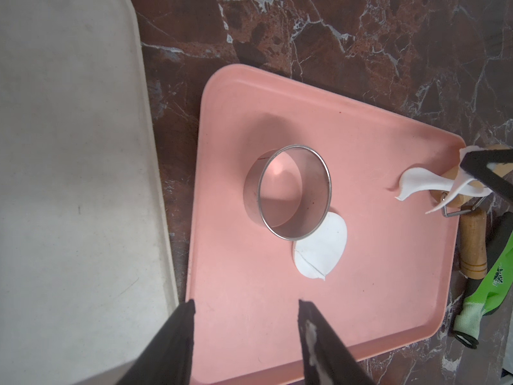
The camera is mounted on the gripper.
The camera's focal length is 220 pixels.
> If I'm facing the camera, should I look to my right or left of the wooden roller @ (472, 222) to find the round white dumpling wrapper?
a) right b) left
a) right
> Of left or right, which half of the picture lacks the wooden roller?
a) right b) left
b) left
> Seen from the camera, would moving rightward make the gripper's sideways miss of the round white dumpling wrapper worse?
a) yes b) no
b) no
